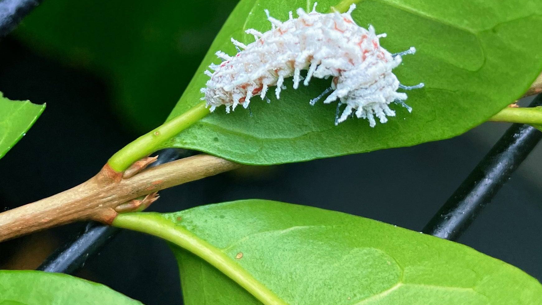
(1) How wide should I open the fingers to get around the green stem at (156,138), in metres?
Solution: Somewhere near 0.002 m.
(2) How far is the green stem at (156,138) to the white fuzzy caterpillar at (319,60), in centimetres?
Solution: It comes to 2.5 cm.
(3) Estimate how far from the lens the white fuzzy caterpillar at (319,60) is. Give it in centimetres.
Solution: It's roughly 11.9 cm from the lens.
